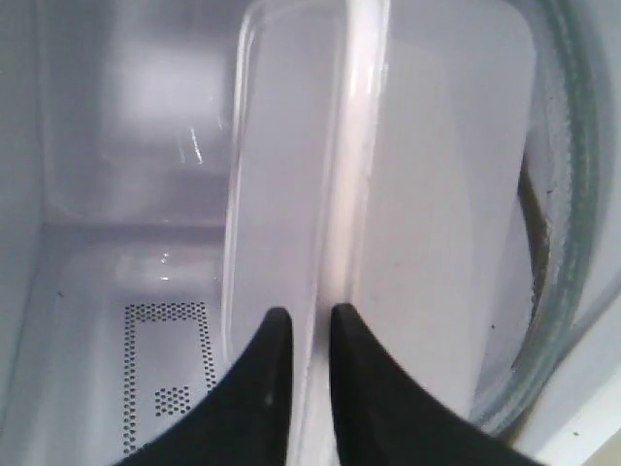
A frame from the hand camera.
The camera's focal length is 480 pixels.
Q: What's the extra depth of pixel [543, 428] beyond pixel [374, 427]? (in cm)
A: 8.6 centimetres
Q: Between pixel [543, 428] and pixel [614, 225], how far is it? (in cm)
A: 6.8 centimetres
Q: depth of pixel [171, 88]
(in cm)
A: 35.2 centimetres
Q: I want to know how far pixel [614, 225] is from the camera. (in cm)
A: 13.8 centimetres
